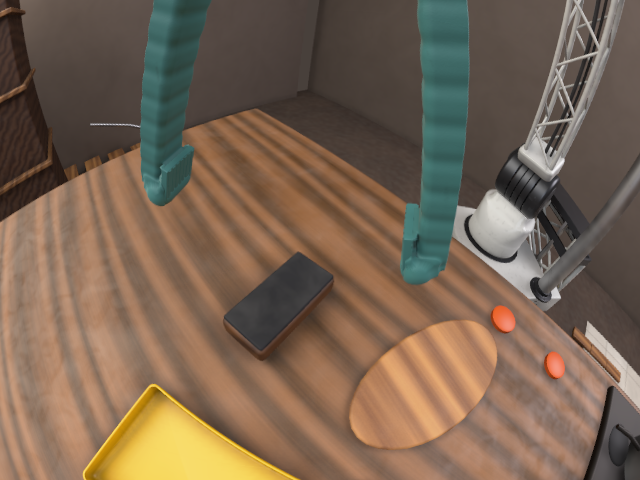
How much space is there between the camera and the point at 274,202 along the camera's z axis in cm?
46.0

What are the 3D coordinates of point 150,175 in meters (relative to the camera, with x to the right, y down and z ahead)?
(-0.137, -0.052, 0.205)

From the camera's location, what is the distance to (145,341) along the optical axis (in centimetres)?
27.9

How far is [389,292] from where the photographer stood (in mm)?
373

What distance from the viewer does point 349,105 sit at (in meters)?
2.52

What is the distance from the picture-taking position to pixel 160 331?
0.956ft

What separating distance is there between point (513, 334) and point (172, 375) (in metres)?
0.45

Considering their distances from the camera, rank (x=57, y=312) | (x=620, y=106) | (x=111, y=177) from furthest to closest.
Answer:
(x=620, y=106) → (x=111, y=177) → (x=57, y=312)

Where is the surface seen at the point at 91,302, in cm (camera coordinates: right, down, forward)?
(-29.6, 8.1, 29.3)

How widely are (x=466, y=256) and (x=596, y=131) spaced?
1.76 m

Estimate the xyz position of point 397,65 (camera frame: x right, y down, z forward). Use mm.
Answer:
(611, -1377, 1973)

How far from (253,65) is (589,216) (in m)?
2.76

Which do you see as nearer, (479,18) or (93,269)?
(93,269)

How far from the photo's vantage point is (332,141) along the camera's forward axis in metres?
2.06

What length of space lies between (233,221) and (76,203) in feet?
1.04

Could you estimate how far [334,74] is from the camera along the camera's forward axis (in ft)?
8.04

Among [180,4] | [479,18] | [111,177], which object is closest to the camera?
[180,4]

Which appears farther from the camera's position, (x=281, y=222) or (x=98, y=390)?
(x=281, y=222)

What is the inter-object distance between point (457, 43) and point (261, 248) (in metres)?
0.34

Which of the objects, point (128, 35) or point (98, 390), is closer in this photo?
point (98, 390)

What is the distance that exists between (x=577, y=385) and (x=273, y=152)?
0.69 meters

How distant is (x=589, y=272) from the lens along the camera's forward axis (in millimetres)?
1509

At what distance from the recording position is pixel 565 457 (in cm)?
21.4
